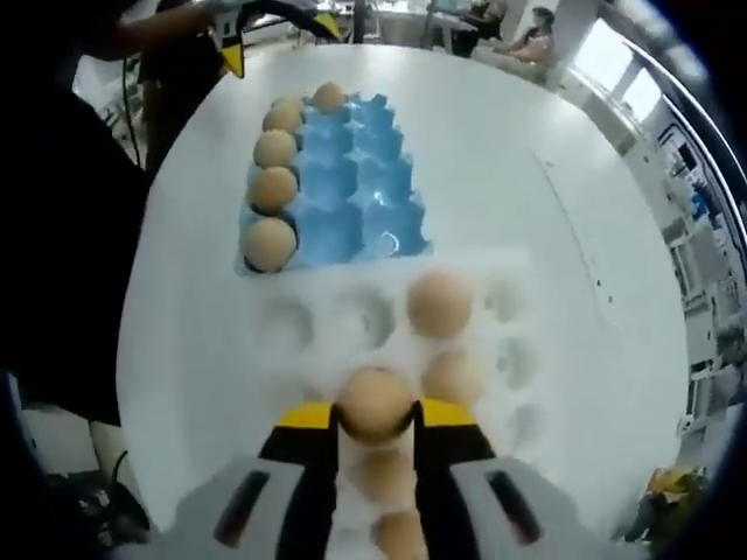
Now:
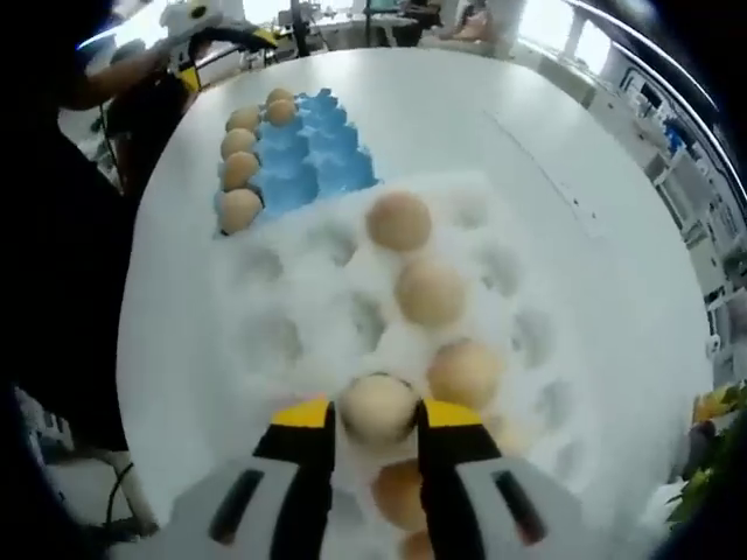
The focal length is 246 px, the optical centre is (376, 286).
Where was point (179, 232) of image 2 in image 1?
[195, 232]
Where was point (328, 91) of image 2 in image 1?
[384, 100]
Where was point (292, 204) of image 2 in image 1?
[330, 247]
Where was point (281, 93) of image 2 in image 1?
[332, 91]
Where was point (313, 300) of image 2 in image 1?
[344, 373]
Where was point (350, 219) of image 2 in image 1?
[392, 291]
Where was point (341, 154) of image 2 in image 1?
[390, 191]
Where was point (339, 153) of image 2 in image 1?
[388, 187]
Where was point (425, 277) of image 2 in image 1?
[455, 376]
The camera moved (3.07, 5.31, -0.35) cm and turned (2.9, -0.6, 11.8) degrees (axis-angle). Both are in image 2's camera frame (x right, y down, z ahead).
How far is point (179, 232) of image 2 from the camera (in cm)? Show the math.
Same point in image 1: (195, 232)
Lens distortion: too large to triangulate
Estimated depth ≈ 20.0 cm
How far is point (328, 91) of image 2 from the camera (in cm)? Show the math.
Same point in image 1: (384, 100)
Lens distortion: too large to triangulate
Estimated depth ≈ 25.6 cm
